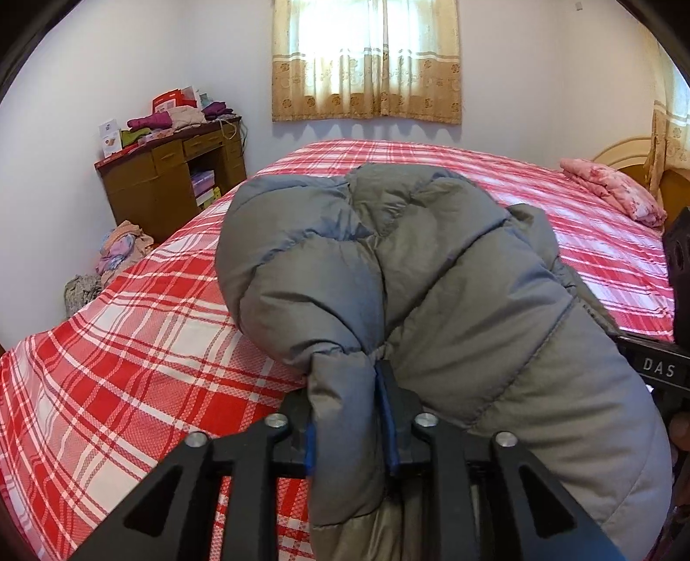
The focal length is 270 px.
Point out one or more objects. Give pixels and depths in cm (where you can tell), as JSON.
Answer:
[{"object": "brown cabinet", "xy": [171, 181], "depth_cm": 124.6}, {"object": "puffy grey quilted jacket", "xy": [433, 281], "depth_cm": 12.0}, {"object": "pink pillow", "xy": [616, 194]}, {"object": "red plaid bed", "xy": [127, 369], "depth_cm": 19.3}]

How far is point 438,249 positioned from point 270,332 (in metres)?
0.083

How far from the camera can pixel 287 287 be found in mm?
105

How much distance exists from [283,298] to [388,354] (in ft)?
0.183

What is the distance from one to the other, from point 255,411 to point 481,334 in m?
0.160

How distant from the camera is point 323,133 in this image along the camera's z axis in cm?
193.8

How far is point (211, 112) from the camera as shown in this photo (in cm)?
160.1

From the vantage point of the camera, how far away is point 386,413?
0.263 feet

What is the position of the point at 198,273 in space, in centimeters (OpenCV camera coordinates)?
(-19.0, -1.1, 31.6)

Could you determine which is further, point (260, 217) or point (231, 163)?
point (231, 163)

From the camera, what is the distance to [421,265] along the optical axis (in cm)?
12.1

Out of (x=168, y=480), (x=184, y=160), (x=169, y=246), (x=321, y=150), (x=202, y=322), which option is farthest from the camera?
(x=184, y=160)

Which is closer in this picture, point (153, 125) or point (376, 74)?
point (153, 125)

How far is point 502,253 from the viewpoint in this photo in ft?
0.368

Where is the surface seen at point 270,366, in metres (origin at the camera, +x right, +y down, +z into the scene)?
(-0.062, 0.070, 0.210)

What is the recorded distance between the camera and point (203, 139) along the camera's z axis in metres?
1.488

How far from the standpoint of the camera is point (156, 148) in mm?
1063
